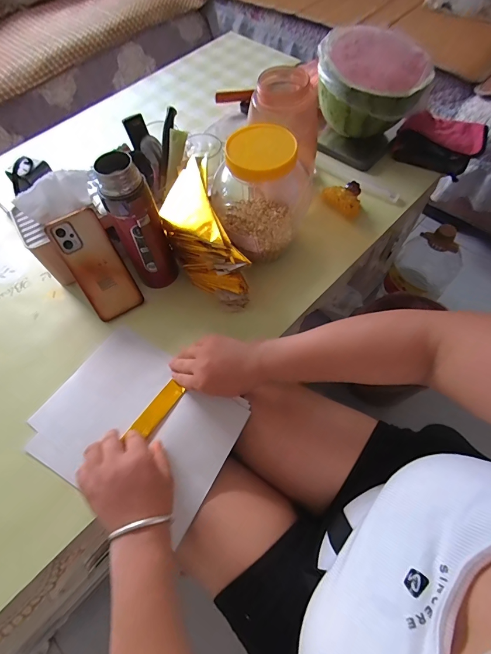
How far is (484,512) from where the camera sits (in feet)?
0.799

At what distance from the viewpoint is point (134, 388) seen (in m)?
0.504

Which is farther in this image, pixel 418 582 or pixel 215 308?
pixel 215 308

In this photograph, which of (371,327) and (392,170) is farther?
(392,170)

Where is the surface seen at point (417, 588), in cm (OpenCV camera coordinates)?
(12.0, 18.3, 24.0)

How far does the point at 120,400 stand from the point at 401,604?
0.398 meters

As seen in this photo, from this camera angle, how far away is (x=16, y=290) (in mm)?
599

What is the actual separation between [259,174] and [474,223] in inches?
40.36

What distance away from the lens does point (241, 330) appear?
55.9 centimetres

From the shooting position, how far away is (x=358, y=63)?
1.961 ft

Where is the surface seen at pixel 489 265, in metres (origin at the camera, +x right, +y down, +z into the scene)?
(0.826, -0.209, 1.163)

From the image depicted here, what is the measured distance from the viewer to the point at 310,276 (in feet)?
1.922

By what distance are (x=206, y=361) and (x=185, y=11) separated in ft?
5.004

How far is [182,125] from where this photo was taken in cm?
87.7

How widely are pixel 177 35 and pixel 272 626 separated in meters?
1.730

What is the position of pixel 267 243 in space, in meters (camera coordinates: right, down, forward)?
(0.036, -0.136, 0.557)

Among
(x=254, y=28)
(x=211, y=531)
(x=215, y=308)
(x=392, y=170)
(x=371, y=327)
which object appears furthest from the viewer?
(x=254, y=28)

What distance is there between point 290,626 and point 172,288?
496 mm

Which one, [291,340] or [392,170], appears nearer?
[291,340]

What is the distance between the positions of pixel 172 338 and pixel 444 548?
1.412 feet

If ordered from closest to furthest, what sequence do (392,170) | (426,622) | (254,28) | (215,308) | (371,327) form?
(426,622), (371,327), (215,308), (392,170), (254,28)

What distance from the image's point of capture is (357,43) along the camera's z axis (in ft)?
2.138

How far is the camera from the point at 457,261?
0.890 m
